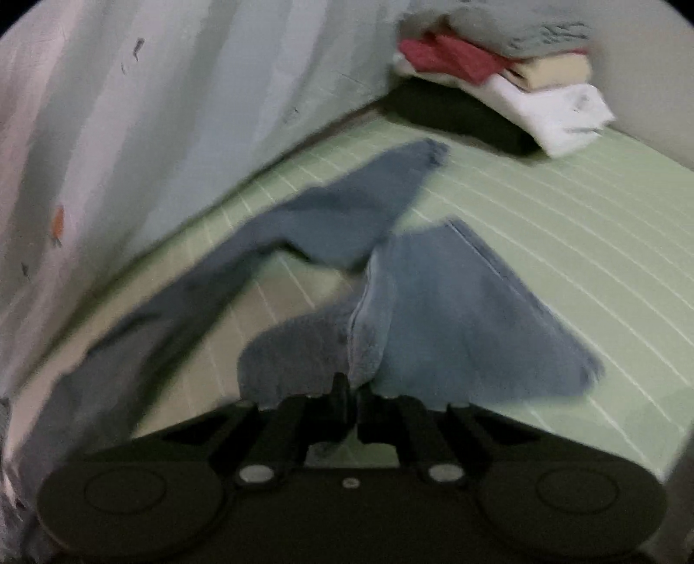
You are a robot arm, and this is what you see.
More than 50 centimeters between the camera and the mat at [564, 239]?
no
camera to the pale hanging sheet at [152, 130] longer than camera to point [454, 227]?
yes
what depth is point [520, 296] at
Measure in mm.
218 millimeters
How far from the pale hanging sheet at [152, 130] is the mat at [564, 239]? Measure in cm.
53.0 centimeters
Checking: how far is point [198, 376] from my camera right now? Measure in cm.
28.7 centimeters
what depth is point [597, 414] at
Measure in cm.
16.2 centimeters
